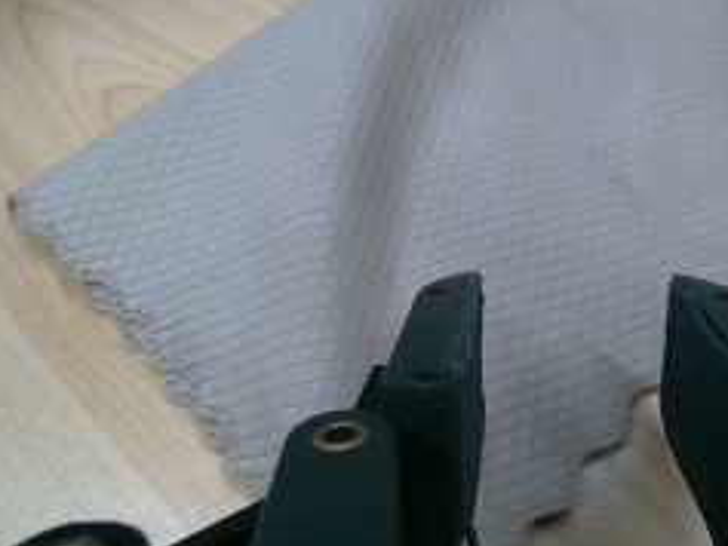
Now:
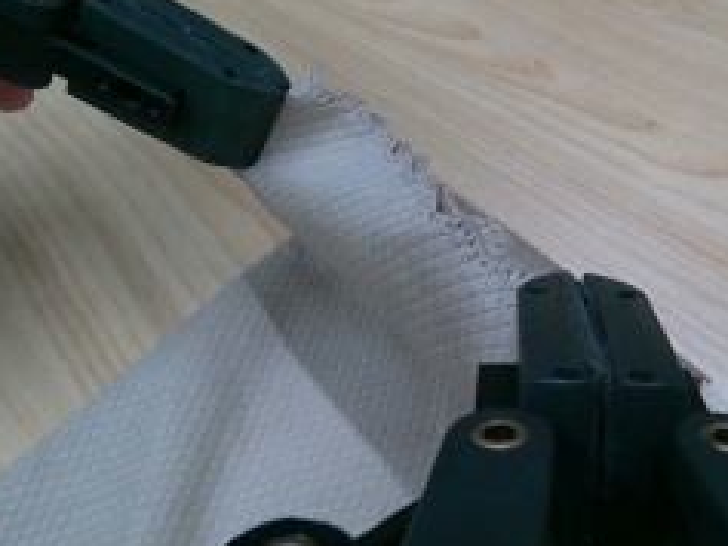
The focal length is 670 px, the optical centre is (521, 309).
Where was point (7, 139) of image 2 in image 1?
out of view
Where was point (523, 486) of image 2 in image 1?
on the gripper
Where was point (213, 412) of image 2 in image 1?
[432, 12]
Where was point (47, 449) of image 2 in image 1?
[249, 45]
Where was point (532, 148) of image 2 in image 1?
out of view
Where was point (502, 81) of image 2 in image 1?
out of view
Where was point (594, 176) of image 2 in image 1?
out of view
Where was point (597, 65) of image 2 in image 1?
out of view
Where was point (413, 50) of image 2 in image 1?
out of view
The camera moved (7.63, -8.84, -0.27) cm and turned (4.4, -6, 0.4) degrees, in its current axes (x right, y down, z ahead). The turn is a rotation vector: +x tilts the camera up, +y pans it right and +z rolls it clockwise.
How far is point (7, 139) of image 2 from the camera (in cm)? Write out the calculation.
In image 1: out of view, so can't triangulate
Depth by eye ≈ 25.4 cm
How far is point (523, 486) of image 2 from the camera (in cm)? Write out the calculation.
In image 1: it moves with the camera, so can't triangulate
Depth by eye ≈ 6.1 cm
